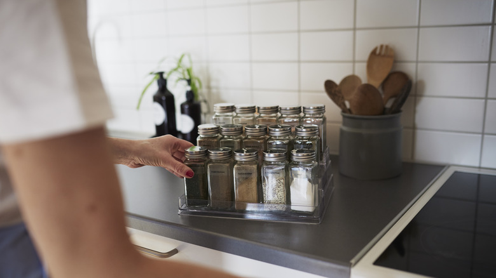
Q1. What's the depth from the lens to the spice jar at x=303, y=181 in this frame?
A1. approx. 123cm

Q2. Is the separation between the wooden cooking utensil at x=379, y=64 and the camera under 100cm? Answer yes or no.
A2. no

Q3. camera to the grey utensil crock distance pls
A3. approx. 144cm

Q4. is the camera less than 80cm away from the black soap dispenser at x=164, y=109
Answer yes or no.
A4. no

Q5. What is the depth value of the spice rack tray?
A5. approx. 126cm

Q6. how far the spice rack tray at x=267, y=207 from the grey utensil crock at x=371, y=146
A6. approx. 31cm

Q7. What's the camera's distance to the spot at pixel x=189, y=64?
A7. approx. 186cm

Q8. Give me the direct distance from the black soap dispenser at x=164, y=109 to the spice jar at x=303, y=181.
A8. approx. 62cm

